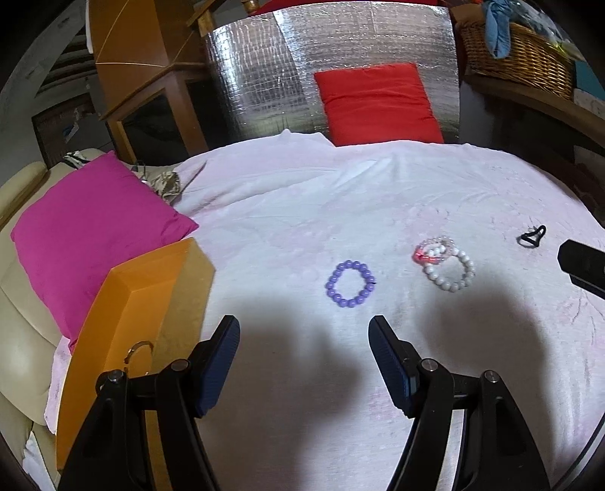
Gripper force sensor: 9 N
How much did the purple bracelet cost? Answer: I can't tell its price from the photo.
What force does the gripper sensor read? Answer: The gripper force sensor reads 9 N.
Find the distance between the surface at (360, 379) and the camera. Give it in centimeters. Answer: 17.5
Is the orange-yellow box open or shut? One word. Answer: Open
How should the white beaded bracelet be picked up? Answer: Gently, without stretching or snagging it.
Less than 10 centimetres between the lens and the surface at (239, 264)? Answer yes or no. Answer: no
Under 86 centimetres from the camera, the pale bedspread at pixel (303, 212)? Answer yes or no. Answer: yes
